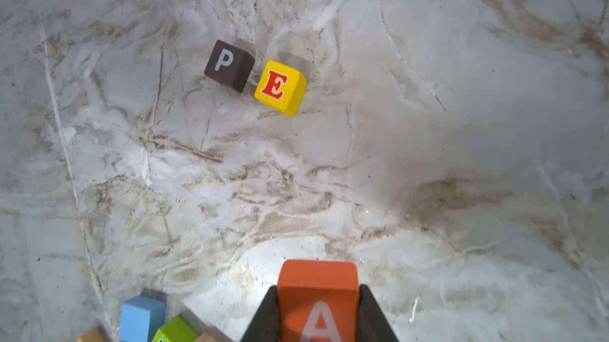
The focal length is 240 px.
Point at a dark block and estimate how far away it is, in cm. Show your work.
Location: (231, 61)
Edge pixels: (210, 57), (249, 74)
Apparent span = sqrt((249 - 210)**2 + (74 - 57)**2) = 43 px
Real span ~ 3.3 cm
Depth = focal length * real span / apparent span = 240 * 3.3 / 43 = 18.4 cm
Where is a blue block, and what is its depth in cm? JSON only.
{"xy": [142, 319], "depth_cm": 19.2}
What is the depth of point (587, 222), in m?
0.140
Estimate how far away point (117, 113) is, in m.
0.232
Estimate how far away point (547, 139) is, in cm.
14.7
